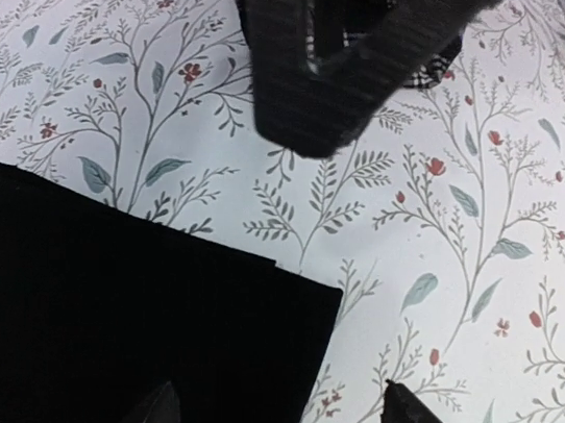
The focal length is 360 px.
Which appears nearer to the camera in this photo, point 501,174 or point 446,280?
point 446,280

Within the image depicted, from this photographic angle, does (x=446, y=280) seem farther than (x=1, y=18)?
No

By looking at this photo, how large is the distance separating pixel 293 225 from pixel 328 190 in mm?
28

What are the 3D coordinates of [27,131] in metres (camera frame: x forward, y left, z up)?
(0.202, 0.179, 0.058)

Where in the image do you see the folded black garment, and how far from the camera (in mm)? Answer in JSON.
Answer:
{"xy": [105, 330], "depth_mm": 154}

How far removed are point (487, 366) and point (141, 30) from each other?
0.319 m

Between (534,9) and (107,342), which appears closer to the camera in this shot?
(107,342)

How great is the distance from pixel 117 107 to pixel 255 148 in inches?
3.86

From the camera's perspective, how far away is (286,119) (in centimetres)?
6.4

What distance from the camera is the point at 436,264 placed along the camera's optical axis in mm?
174

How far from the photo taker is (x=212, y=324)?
15.7 centimetres

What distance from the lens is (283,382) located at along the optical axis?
149mm

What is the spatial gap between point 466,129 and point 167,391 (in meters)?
0.218

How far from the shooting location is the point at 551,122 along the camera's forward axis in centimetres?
21.2

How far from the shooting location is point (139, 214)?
182 mm

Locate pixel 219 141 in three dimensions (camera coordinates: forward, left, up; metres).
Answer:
(0.198, 0.036, 0.040)

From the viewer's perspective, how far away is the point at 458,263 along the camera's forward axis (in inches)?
6.87

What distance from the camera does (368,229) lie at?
0.181 metres
